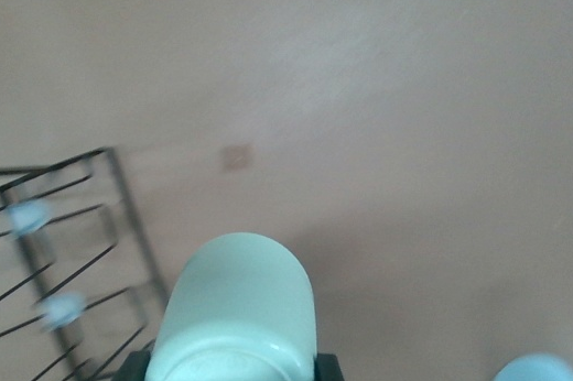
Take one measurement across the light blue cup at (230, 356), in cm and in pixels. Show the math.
Physical size ≈ 5.1 cm
Endpoints: (152, 354), (313, 359)
Apparent size = sqrt((313 - 152)^2 + (359 - 354)^2) = 161 px
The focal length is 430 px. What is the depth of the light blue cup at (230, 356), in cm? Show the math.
Distance from the camera = focal length * physical size / apparent size = 430 * 5.1 / 161 = 13.6 cm
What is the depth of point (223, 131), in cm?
40.2
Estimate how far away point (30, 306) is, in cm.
45.6
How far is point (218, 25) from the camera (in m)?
0.387
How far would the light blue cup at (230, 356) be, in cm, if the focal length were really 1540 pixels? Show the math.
Distance from the camera = focal length * physical size / apparent size = 1540 * 5.1 / 161 = 48.8 cm
